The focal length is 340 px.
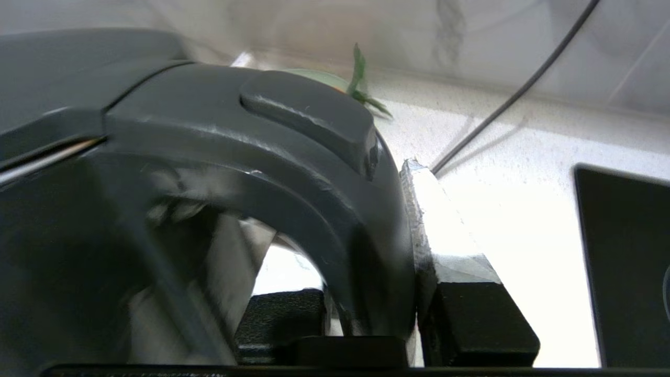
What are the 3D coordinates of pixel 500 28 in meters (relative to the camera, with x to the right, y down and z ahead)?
(0.206, -0.206, 0.421)

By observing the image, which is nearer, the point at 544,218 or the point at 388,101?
the point at 544,218

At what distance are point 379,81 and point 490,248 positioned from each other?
0.295m

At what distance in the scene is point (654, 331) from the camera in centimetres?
31.7

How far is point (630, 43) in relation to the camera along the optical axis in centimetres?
38.2

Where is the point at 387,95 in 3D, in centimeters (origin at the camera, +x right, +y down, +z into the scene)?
(8.1, -15.3, 52.8)

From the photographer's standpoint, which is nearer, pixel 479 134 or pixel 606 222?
pixel 606 222

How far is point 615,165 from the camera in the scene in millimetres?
446

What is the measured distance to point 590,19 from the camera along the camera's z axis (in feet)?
1.317

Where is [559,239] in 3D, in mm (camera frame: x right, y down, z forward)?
(261, 53, 393)

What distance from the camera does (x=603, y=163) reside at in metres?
0.453

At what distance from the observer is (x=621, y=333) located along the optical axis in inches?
12.52

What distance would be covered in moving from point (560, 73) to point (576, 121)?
8.7 cm

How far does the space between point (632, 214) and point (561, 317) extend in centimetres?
16.7

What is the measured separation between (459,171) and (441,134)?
71mm

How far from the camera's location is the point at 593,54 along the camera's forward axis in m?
0.418

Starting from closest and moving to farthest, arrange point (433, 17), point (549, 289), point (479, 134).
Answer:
point (549, 289) < point (433, 17) < point (479, 134)

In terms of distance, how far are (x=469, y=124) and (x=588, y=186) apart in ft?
0.579

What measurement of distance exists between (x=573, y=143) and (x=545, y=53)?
0.139 meters

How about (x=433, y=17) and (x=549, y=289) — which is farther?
(x=433, y=17)

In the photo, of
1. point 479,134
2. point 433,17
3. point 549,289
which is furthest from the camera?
point 479,134

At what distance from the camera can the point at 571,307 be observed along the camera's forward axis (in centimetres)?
34.4

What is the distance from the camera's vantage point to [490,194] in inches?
17.12
